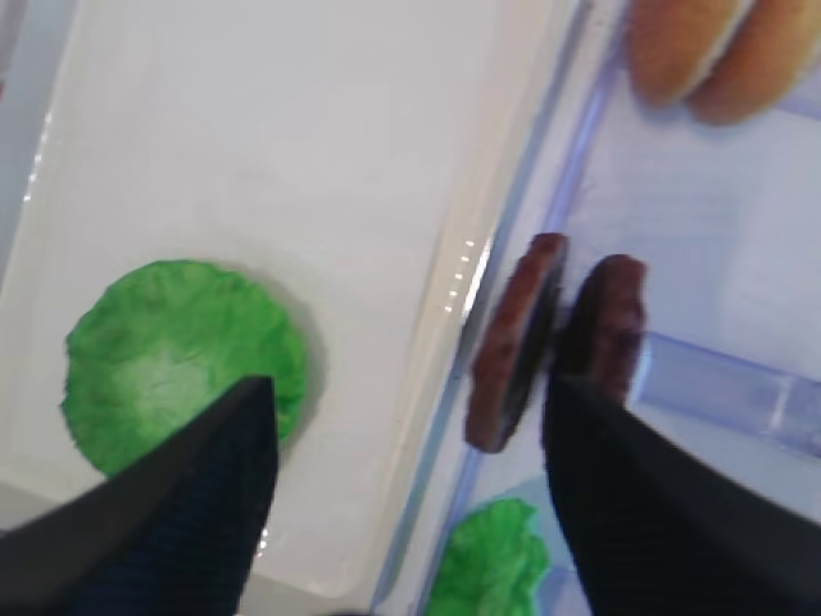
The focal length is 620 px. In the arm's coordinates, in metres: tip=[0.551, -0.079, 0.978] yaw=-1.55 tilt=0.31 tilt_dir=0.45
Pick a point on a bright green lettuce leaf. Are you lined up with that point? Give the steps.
Bright green lettuce leaf: pixel (177, 330)
Going straight down, the gripper lands at: (460, 300)
Offset right in the image ≈ -0.138 m
Offset up in the image ≈ -0.016 m
Image right, in the arm's axes = (cos(yaw), sin(yaw)) = (cos(-1.55), sin(-1.55)) = (0.021, -1.000)
Image up, in the arm's axes = (-sin(yaw), cos(yaw)) = (1.000, 0.021)
Move = offset right × image right + offset up × image up = -0.138 × (0.021, -1.000) + (-0.016) × (1.000, 0.021) = (-0.019, 0.138) m
Goal = tip + move = (0.551, -0.079) + (-0.019, 0.138) = (0.532, 0.059) m
Distance to move = √((-0.019)² + 0.138²) = 0.139 m
Lined up (within 0.02 m)? 0.139 ≥ 0.02, so no
